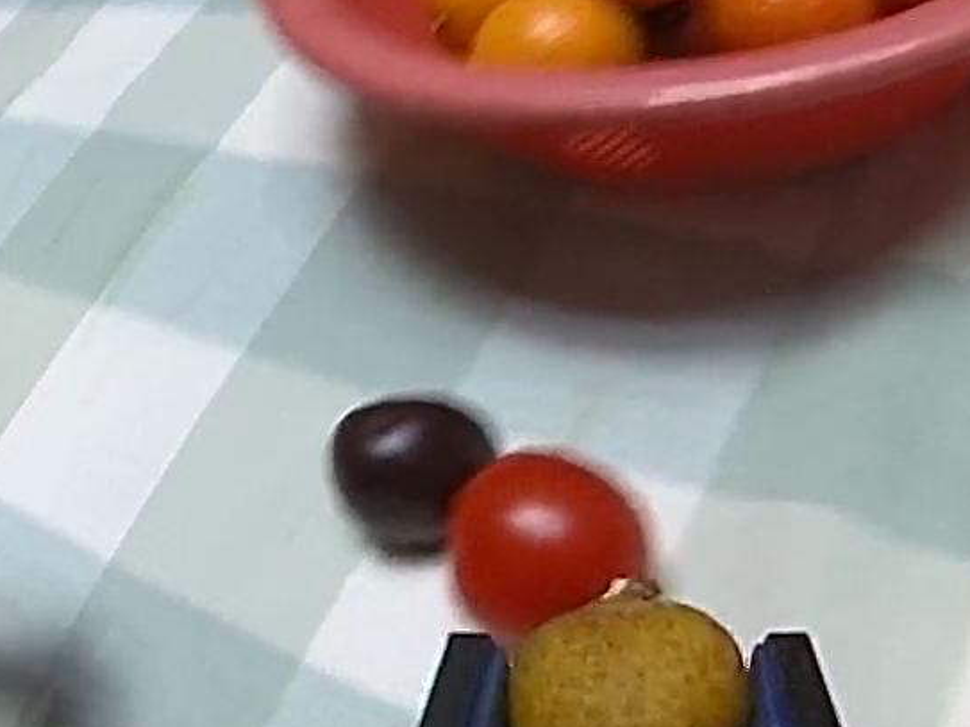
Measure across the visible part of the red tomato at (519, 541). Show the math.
True span: about 2.8 cm
Edges: (454, 572), (622, 492)
Span in the image = sqrt((622 - 454)^2 + (572 - 492)^2) = 186 px
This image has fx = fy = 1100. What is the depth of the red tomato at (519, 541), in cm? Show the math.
Depth = focal length * true span / span in the image = 1100 * 2.8 / 186 = 16.6 cm
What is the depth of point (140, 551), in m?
0.21
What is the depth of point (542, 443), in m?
0.20
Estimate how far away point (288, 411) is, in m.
0.22
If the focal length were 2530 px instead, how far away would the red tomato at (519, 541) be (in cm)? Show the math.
Depth = focal length * true span / span in the image = 2530 * 2.8 / 186 = 38.1 cm
